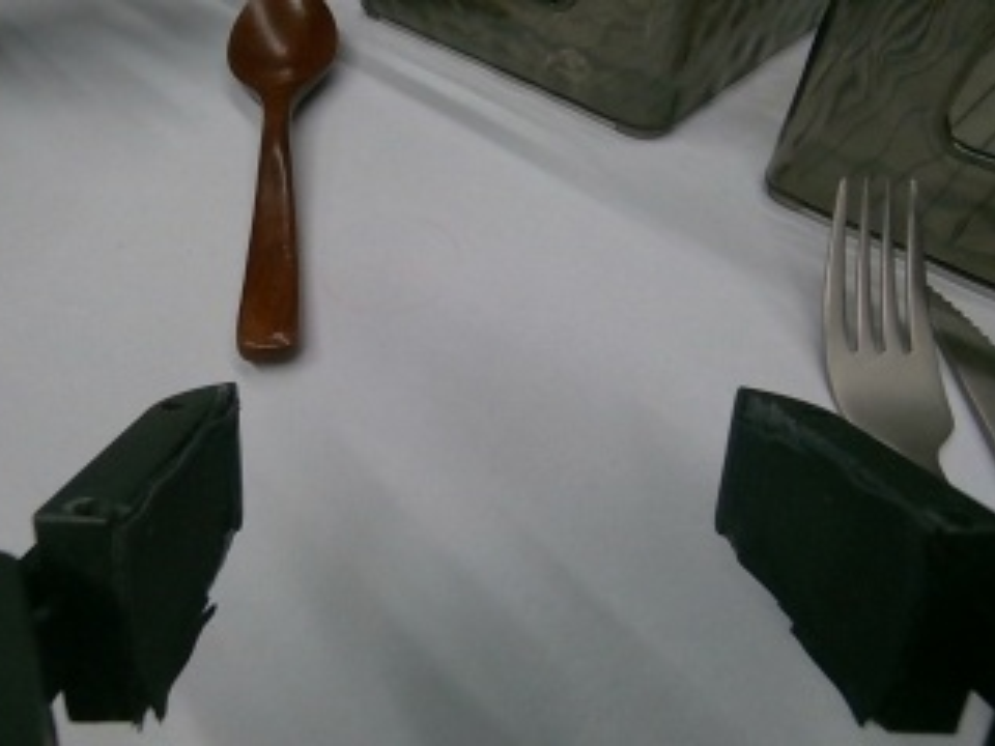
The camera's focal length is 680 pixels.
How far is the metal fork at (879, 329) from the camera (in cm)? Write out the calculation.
Actual size ≈ 2.5 cm
Edges: (825, 338), (929, 321)
Apparent size = √((929 − 825)² + (338 − 321)²) = 105 px
Depth = focal length × actual size / apparent size = 680 × 2.5 / 105 = 16.2 cm
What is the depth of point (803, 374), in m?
0.153
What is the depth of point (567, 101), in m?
0.229
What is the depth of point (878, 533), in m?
0.067
